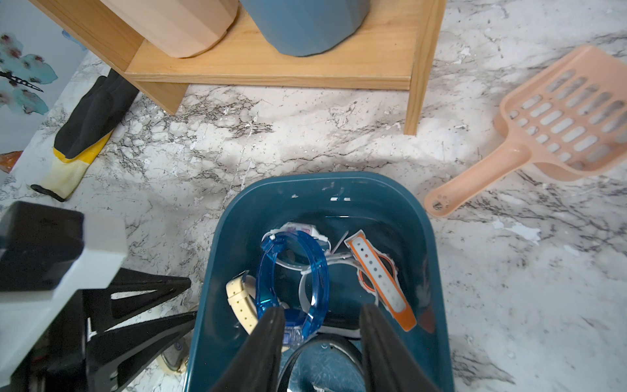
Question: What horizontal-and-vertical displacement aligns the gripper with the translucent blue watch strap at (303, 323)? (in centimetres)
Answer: 0.9 centimetres left and 6.1 centimetres down should do it.

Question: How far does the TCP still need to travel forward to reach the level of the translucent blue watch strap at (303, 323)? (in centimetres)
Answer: About 4.0 centimetres, forward only.

